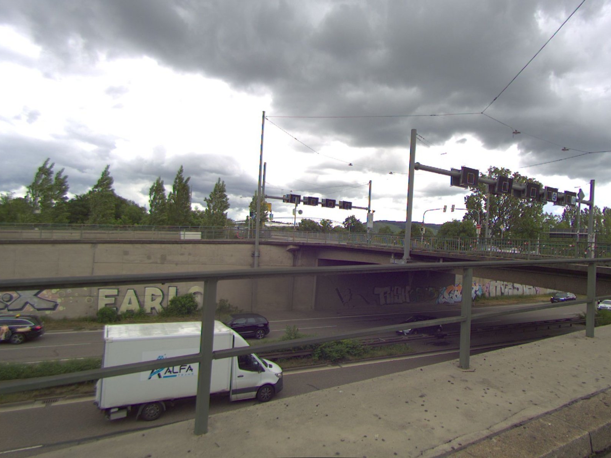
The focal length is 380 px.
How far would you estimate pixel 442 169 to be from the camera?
2631 centimetres

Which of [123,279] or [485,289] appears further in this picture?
[485,289]

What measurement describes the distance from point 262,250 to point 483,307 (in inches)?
1087

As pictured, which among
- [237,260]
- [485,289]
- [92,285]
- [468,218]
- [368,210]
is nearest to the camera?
[92,285]

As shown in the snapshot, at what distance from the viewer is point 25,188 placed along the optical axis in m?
37.3

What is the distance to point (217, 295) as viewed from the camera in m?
33.9

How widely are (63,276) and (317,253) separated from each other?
21.3 metres

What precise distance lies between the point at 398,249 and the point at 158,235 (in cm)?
2425

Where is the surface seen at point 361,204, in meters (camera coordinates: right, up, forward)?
(9.49, 4.00, 63.25)

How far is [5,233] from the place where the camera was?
3232 cm

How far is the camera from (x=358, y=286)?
135 ft

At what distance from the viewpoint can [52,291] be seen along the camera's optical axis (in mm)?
28392

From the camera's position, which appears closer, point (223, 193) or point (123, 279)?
point (123, 279)

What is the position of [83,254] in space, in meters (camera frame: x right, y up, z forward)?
(-16.79, -1.86, 29.30)

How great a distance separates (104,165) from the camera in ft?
133

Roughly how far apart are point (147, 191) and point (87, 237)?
13.1m

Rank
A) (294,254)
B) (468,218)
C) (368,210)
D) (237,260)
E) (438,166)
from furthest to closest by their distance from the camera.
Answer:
(468,218) → (368,210) → (294,254) → (237,260) → (438,166)

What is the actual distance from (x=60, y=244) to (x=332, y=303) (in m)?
24.3

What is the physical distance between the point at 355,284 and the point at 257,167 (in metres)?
16.1

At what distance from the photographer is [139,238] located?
102ft

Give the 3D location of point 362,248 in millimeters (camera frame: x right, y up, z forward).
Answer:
(4851, -1595, 31739)

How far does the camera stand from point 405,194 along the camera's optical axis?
24.8 meters
